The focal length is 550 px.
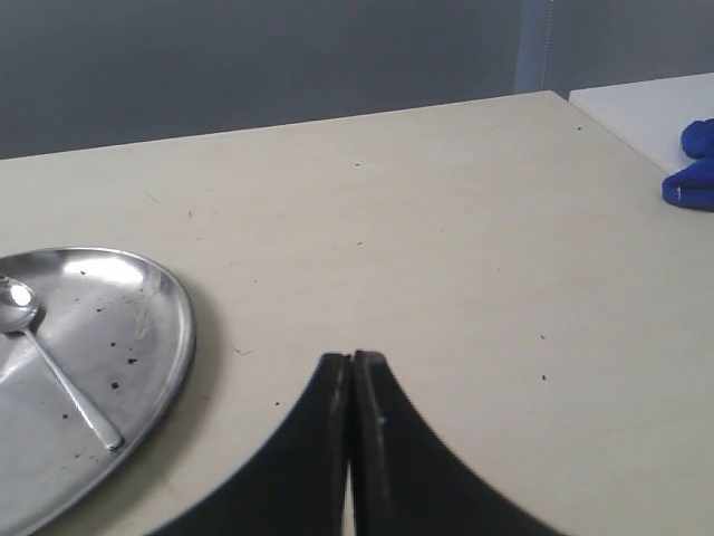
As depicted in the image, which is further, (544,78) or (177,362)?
(544,78)

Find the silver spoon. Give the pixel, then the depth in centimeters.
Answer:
(50, 363), 36.3 centimeters

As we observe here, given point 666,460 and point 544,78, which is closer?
point 666,460

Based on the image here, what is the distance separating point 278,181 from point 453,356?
0.928ft

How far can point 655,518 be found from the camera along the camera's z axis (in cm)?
26.1

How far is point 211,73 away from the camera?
894 millimetres

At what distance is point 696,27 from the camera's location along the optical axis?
0.970 m

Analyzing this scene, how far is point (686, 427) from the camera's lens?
0.299 meters

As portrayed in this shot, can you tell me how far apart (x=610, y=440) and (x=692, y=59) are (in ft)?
3.143

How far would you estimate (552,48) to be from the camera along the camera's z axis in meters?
0.962

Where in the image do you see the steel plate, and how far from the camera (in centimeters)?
[145, 324], 38.8 centimeters

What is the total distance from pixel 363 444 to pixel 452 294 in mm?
320

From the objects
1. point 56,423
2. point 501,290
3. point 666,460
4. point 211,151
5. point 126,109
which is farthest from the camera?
point 126,109

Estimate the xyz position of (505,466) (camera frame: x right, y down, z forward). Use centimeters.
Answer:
(7.8, 11.4, 28.7)

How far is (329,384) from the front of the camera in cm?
9.8

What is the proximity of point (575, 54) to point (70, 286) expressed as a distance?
89.4 cm

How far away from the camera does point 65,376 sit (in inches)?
13.96

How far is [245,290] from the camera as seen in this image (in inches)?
16.41

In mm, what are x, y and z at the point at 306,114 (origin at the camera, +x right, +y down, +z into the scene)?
(-86, -230, 967)
